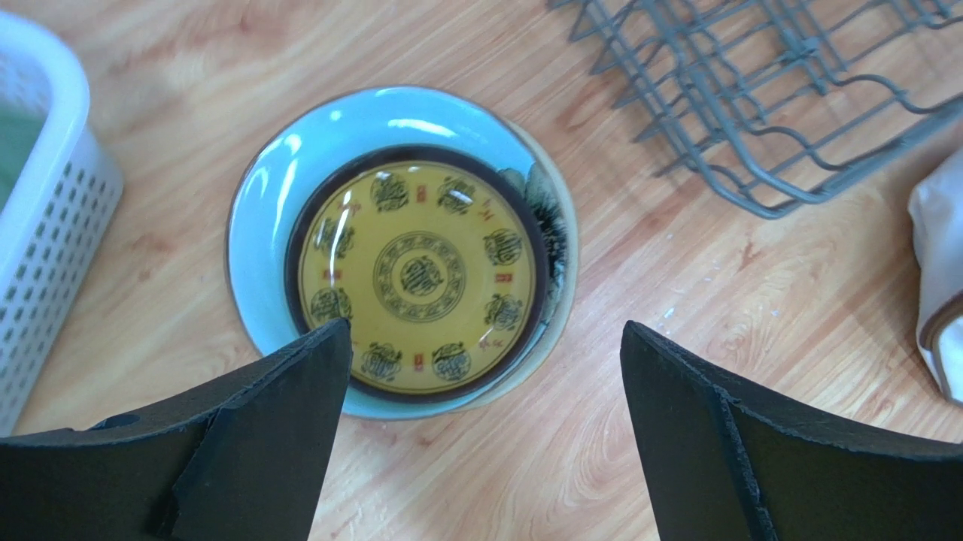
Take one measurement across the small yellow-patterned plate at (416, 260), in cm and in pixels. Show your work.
Physical size ≈ 15.2 cm
Opposite edges: (328, 178), (510, 365)
Size in pixels = √((510 − 328)² + (365 − 178)²) = 261 px
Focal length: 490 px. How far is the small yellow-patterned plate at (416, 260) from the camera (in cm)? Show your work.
Distance = focal length × physical size ÷ size in pixels = 490 × 15.2 ÷ 261 = 28.5 cm
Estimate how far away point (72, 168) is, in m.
0.233
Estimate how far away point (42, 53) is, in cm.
21.0
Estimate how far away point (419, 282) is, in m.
0.294
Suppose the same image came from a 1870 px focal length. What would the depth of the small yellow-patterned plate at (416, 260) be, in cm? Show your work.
Distance = focal length × physical size ÷ size in pixels = 1870 × 15.2 ÷ 261 = 108.9 cm
